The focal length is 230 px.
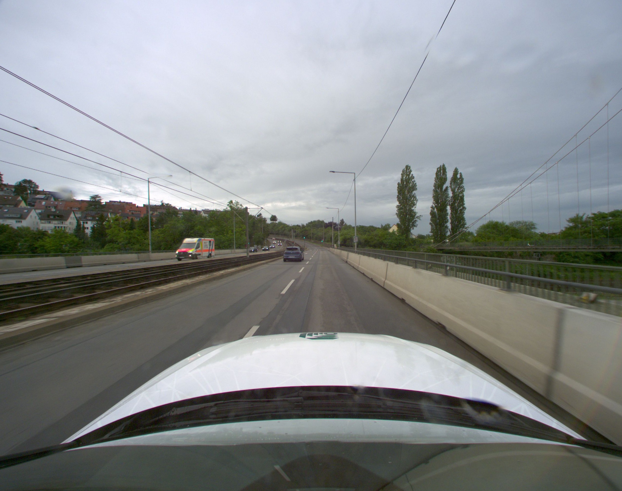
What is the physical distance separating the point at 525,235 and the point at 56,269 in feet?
329

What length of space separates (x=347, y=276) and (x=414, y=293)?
5.95m

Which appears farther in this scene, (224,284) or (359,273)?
(359,273)

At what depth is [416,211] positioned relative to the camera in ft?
239

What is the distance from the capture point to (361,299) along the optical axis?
6671 mm

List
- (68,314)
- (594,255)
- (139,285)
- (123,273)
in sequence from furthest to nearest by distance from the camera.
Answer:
(594,255) → (123,273) → (139,285) → (68,314)

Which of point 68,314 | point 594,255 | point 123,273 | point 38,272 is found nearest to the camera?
point 68,314

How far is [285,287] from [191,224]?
7376 cm

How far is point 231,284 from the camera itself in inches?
364

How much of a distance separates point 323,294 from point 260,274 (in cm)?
620

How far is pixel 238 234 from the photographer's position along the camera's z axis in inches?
2695

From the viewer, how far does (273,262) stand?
72.0ft

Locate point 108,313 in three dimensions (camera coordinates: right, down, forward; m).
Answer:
(-4.65, 1.54, 5.24)

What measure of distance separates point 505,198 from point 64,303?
72.3m

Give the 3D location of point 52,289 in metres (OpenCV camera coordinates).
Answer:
(-9.26, 1.60, 8.20)

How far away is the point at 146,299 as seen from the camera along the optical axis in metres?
6.38

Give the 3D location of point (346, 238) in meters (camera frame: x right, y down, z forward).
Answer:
(8.88, -1.61, 65.36)

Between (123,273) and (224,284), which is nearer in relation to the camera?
(224,284)

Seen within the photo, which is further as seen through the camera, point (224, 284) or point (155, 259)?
point (155, 259)

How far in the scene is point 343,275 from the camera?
12.1 m

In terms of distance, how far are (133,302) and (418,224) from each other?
79163mm

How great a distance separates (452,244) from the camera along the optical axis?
240ft

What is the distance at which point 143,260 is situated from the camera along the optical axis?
87.3 ft
